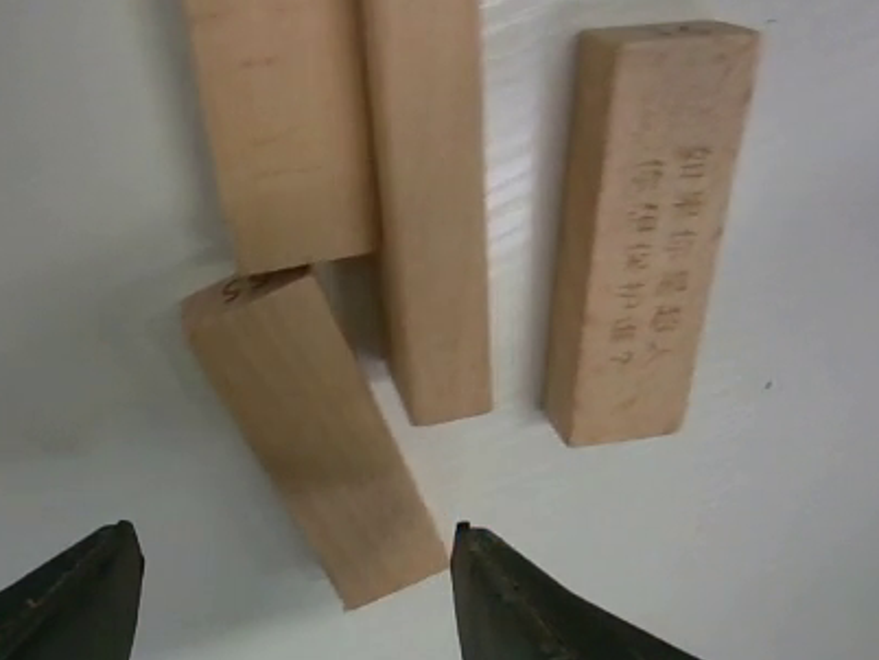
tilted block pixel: [309, 438]
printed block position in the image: [652, 230]
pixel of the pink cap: Not in this picture.
